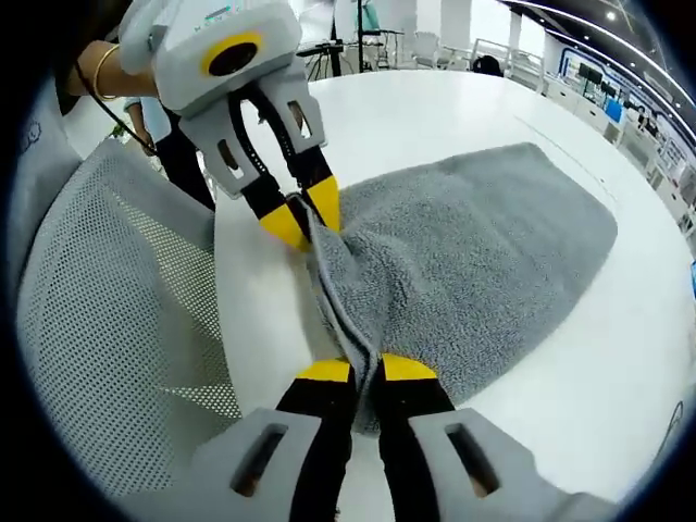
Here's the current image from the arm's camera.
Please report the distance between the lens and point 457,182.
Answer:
18.8 centimetres
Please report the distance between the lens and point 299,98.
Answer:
11.2 centimetres
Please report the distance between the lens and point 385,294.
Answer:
13.1 centimetres
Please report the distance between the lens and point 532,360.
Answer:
11.3 centimetres
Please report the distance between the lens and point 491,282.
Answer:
13.7 centimetres
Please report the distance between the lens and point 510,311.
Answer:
12.4 centimetres
